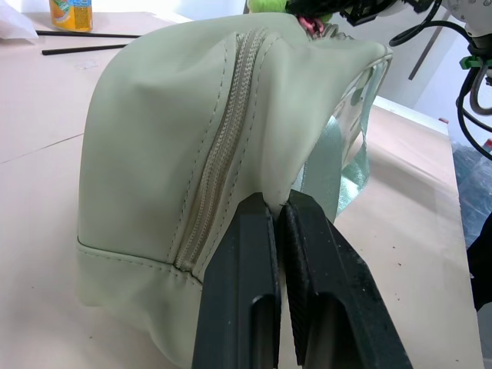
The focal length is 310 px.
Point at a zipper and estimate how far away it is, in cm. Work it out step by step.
Position in the image: (217, 163)
Edge pixels: (188, 270), (253, 29)
Apparent size = sqrt((253 - 188)^2 + (270 - 29)^2) = 250 px
Actual size ≈ 8.9 cm
Distance from the camera = focal length * actual size / apparent size = 310 * 8.9 / 250 = 11.0 cm
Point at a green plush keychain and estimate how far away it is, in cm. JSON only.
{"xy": [311, 21], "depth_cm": 23.9}
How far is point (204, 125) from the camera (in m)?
0.098
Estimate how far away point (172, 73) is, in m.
0.098
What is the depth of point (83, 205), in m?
0.111
